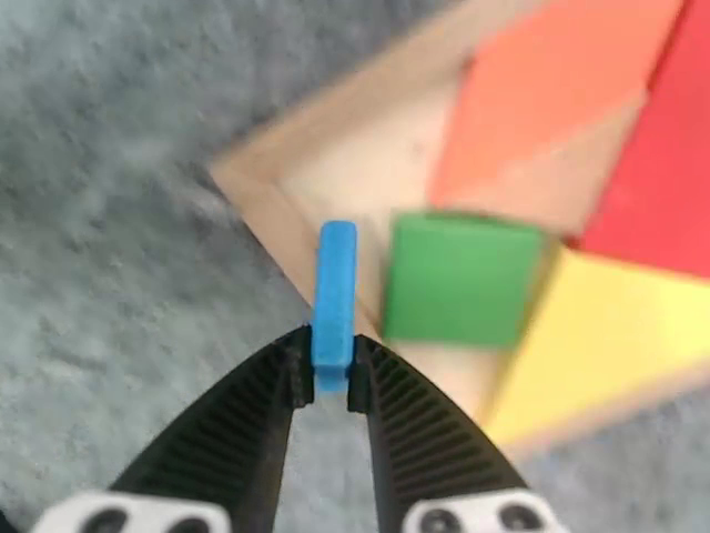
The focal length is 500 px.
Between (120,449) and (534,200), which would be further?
(120,449)

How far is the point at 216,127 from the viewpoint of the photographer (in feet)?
0.386

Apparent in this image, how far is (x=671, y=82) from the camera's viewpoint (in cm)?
10.6

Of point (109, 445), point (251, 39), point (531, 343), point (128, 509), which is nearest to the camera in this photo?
point (128, 509)

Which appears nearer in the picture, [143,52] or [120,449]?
[143,52]

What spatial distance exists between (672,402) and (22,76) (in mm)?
196

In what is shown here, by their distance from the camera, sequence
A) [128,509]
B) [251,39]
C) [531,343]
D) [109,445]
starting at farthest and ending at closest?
[109,445] > [531,343] > [251,39] > [128,509]

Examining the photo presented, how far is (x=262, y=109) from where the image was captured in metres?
0.116

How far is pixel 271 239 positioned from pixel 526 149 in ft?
0.210

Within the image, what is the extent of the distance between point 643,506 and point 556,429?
0.200 feet

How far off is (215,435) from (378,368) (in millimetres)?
37

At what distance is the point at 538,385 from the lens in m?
0.139

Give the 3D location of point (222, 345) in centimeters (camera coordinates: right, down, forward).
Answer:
(-4.1, 2.3, 14.3)

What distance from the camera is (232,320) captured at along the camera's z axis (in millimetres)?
140

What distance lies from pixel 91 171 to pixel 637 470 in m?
0.186

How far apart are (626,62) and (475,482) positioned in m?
0.089

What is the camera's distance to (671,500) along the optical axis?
0.567 feet

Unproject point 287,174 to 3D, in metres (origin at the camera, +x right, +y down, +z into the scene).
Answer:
(-0.018, -0.022, 0.118)

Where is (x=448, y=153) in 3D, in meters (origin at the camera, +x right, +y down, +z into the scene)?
(0.019, -0.026, 0.114)

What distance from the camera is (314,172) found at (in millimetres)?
120

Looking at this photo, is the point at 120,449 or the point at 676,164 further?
the point at 120,449

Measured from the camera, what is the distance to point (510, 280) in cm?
12.5

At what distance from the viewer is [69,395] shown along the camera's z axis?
14.9cm
